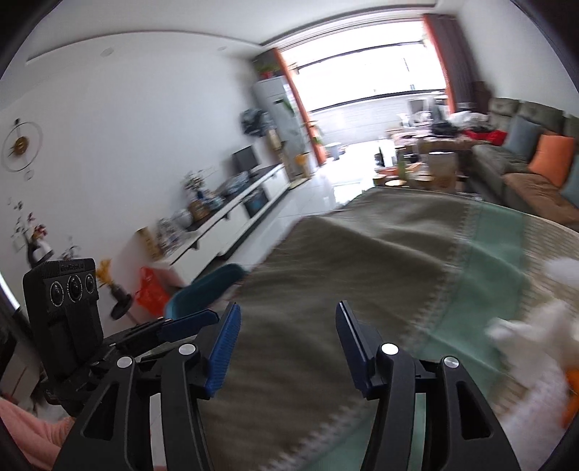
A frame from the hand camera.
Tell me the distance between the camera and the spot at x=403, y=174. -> 0.95 m
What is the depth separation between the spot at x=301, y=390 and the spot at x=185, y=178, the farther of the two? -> 1.77 m
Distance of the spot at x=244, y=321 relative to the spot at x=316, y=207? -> 2.11 m
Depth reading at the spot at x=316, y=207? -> 2.25 m
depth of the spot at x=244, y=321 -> 0.23 m
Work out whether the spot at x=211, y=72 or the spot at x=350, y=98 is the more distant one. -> the spot at x=350, y=98
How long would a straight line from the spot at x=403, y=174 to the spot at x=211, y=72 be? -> 2.74 m
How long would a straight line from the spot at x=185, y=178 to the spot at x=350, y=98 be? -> 3.78 m
